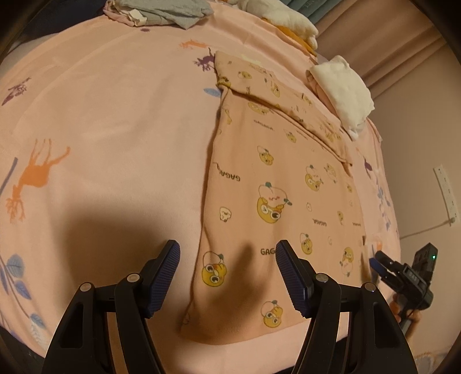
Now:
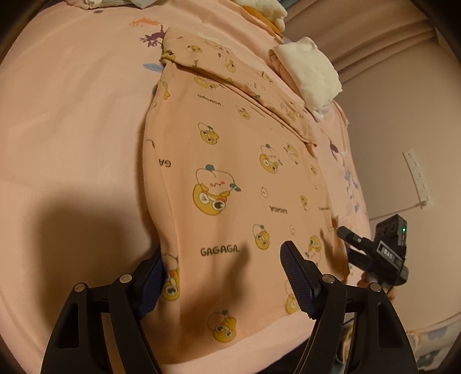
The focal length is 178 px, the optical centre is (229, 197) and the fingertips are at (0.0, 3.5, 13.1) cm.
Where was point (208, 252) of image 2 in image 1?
[266, 252]
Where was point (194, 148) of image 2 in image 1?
[256, 168]
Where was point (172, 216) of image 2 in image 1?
[239, 221]
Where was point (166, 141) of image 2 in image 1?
[234, 161]
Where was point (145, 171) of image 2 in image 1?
[218, 184]
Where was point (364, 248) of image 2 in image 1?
[394, 270]
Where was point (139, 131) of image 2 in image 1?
[207, 149]
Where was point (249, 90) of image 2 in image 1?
[294, 114]
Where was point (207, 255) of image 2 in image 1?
[265, 254]
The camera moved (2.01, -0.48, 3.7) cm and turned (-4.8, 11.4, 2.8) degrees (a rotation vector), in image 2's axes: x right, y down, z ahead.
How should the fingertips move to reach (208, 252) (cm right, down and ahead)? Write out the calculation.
Same point in image 1: (266, 252)
Lens distortion: too large to triangulate
Estimated depth ≈ 12.6 cm
Right of the camera ≈ -1.6 cm
Down from the camera ≈ 4.1 cm
Offset = (right, down, depth) - fingertips = (-1.6, 4.1, 12.6) - (0.0, 3.5, 13.1) = (-1.6, 0.6, -0.5) cm
Between the fingers? yes
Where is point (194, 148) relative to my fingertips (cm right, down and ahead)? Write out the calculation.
Same point in image 1: (256, 168)
Lens distortion: small
With the camera's turn undone = (256, 168) rotated by (4.8, -11.4, -2.8) degrees = (219, 152)
Parallax in x = 219 - 194 = 25 px
Pixels from centre = 219 - 229 = -10 px
Depth = (focal length × move right - pixels from centre × move ahead) / parallax = (178 × 2.01 - (-10) × 3.7) / 25 = (357.78 - (-37)) / 25 = 394.78 / 25 = 15.8 cm
Right of the camera ≈ -3.3 cm
Down from the camera ≈ -4.5 cm
Offset = (right, down, depth) - fingertips = (-3.3, -4.5, 15.8) - (0.0, 3.5, 13.1) = (-3.3, -8.0, 2.7) cm
Between the fingers? no
